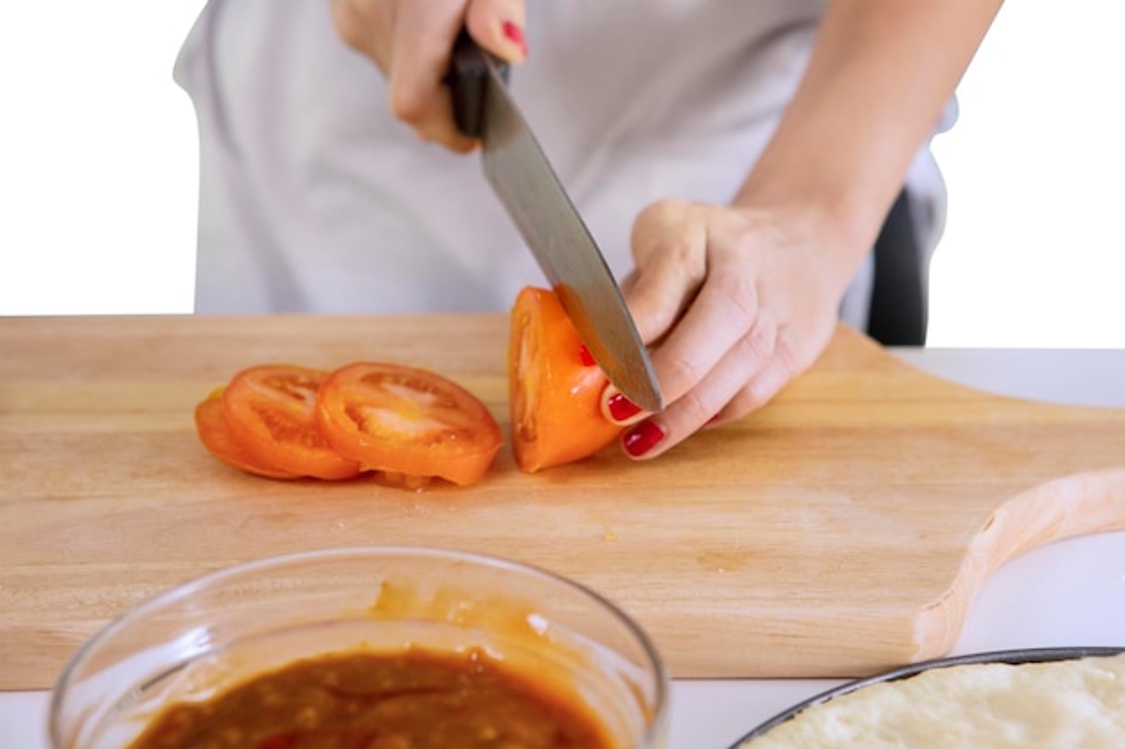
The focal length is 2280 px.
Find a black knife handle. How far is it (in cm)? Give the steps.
Position in the image: (471, 83)
Endpoints: (468, 33), (469, 137)
Span in pixels = sqrt((469 - 468)^2 + (137 - 33)^2) = 104 px
True span: about 4.2 cm
Depth = focal length * true span / span in pixels = 2280 * 4.2 / 104 = 92.1 cm
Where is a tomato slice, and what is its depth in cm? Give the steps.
Position in the image: (407, 422)
Endpoints: (318, 396), (498, 449)
Span in pixels = sqrt((498 - 318)^2 + (449 - 396)^2) = 188 px
True span: about 6.8 cm
Depth = focal length * true span / span in pixels = 2280 * 6.8 / 188 = 82.5 cm
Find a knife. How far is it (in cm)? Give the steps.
Position in the image: (549, 221)
Endpoints: (455, 45), (653, 412)
Span in pixels = sqrt((653 - 455)^2 + (412 - 45)^2) = 417 px
True span: about 15.4 cm
Depth = focal length * true span / span in pixels = 2280 * 15.4 / 417 = 84.2 cm
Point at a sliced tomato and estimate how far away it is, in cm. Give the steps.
Position in the image: (552, 387)
Endpoints: (536, 288), (565, 462)
Span in pixels = sqrt((565 - 536)^2 + (462 - 288)^2) = 176 px
True span: about 6.4 cm
Depth = focal length * true span / span in pixels = 2280 * 6.4 / 176 = 82.9 cm
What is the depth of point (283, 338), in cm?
98.3
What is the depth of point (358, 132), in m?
1.11
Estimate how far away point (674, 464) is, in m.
0.85
